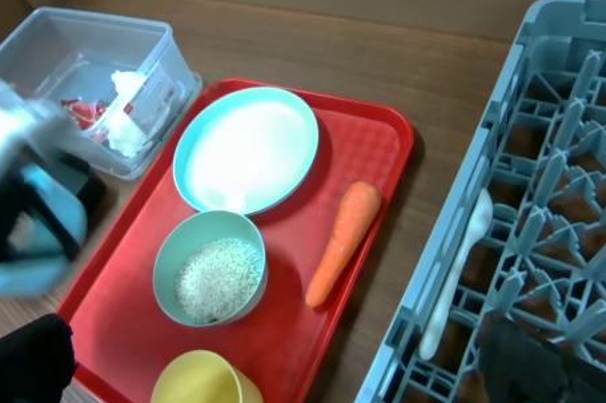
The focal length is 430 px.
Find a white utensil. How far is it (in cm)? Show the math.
Pixel: (482, 212)
Endpoints: (425, 358), (489, 197)
Apparent size = sqrt((489 - 425)^2 + (358 - 197)^2) = 173 px
True size: about 14.7 cm
Distance = focal length * true size / apparent size = 430 * 14.7 / 173 = 36.5 cm
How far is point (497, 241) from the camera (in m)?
0.38
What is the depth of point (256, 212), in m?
0.47
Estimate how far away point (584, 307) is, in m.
0.33
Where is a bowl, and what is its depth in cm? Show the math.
Pixel: (204, 390)
Endpoints: (156, 384), (252, 384)
Apparent size = 252 - 156 = 96 px
True size: about 7.5 cm
Distance = focal length * true size / apparent size = 430 * 7.5 / 96 = 33.6 cm
